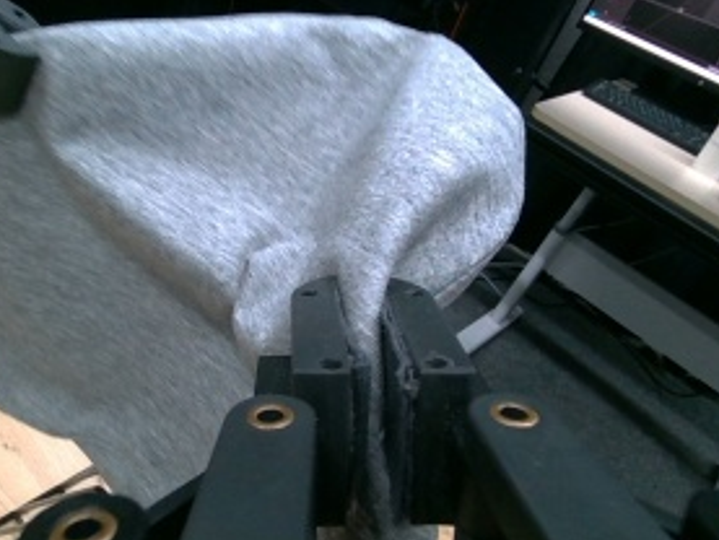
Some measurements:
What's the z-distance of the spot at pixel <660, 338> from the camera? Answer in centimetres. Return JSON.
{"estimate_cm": 157.7}
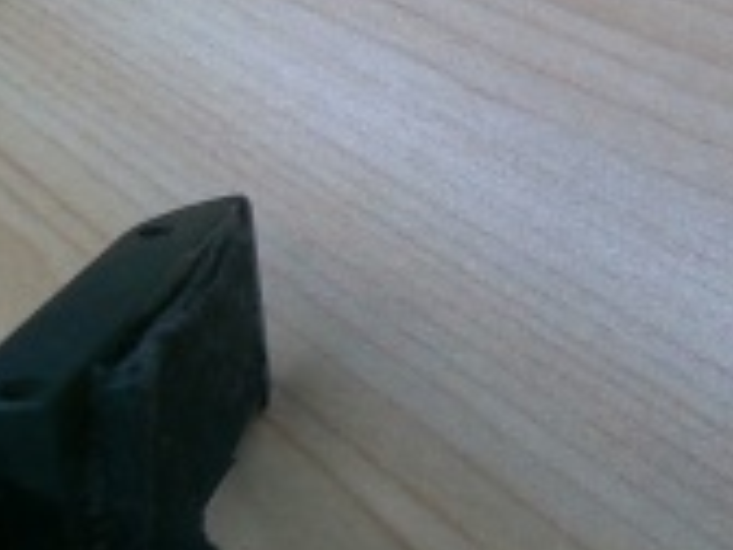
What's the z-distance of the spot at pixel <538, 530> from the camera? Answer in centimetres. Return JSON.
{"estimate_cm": 9.6}
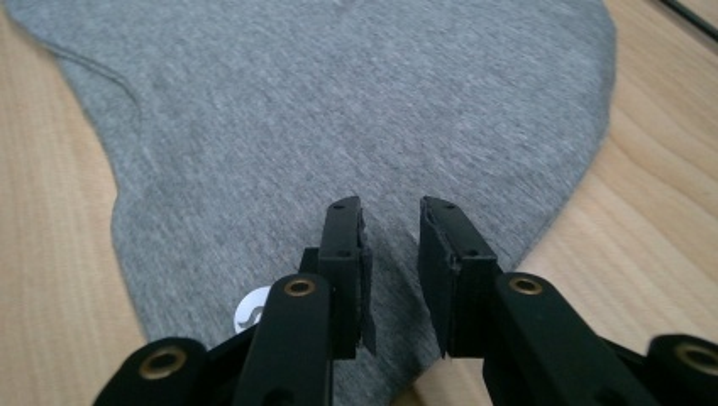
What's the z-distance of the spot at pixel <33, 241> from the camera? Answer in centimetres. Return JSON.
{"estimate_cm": 12.1}
